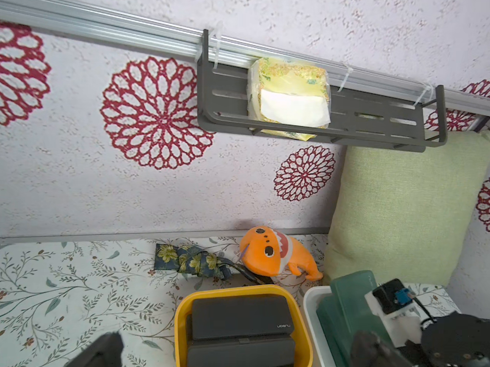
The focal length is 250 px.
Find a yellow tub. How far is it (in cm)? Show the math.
Position in the image: (303, 346)
Opposite edges: (175, 353), (303, 322)
Apparent span = √((303 - 175)² + (353 - 322)²) = 132 px
Real span ≈ 24.2 cm
Depth = focal length · real span / apparent span = 250 · 24.2 / 132 = 45.8 cm
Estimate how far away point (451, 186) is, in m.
0.586
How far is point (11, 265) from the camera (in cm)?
49.5
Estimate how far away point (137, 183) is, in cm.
54.1
